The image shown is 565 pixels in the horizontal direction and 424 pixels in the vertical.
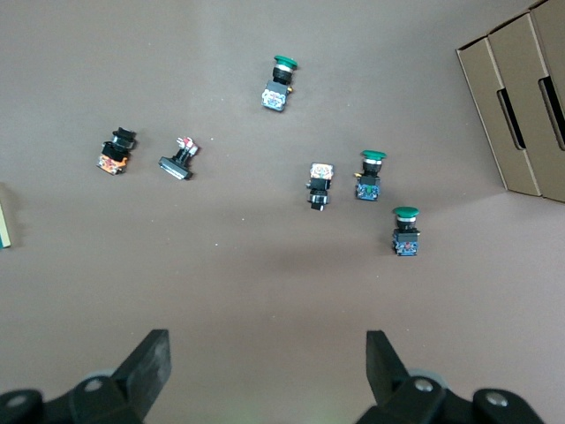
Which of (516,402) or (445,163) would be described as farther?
(445,163)

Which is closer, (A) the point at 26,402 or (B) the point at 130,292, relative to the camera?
(A) the point at 26,402

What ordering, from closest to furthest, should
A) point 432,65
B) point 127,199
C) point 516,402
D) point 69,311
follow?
point 516,402 → point 432,65 → point 127,199 → point 69,311

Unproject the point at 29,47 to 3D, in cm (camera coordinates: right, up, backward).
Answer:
(-42.1, 27.4, -55.9)

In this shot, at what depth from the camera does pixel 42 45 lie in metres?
0.557

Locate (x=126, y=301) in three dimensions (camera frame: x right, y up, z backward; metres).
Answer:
(-0.300, -0.168, -0.645)

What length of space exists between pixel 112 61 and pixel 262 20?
25.5cm

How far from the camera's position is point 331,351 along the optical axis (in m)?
0.641

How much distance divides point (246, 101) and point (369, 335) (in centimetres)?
48.6

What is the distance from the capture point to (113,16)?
21.33 inches

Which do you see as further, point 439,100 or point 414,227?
point 414,227

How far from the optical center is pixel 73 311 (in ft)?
2.151

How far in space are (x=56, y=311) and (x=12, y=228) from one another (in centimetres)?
17.6

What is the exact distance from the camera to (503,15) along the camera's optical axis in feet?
1.676

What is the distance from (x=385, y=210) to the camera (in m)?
0.581

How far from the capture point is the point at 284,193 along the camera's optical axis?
585 mm

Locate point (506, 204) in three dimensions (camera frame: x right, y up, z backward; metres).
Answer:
(0.371, 0.015, -0.568)

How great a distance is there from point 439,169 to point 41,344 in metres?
0.820

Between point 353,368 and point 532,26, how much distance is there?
1.926 feet

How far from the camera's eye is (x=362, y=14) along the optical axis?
1.710 ft

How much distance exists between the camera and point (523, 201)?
0.565 m

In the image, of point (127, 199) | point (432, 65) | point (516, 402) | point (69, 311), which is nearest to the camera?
point (516, 402)

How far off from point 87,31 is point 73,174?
238mm
